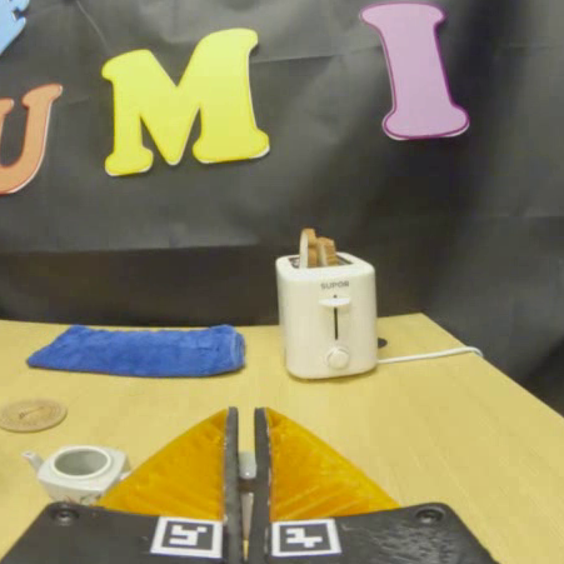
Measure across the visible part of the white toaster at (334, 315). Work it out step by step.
Physical span ~ 12.8 cm
Edges: (279, 318), (375, 314)
Span in pixels = sqrt((375 - 279)**2 + (318 - 314)**2) = 96 px
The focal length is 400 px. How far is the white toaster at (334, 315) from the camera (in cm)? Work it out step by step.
Distance from the camera = focal length * physical span / span in pixels = 400 * 12.8 / 96 = 53.3 cm
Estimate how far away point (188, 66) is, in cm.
77.3
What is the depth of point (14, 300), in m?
0.869
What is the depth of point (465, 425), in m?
0.323
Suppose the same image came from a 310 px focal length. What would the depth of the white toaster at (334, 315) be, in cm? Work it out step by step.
Distance from the camera = focal length * physical span / span in pixels = 310 * 12.8 / 96 = 41.3 cm
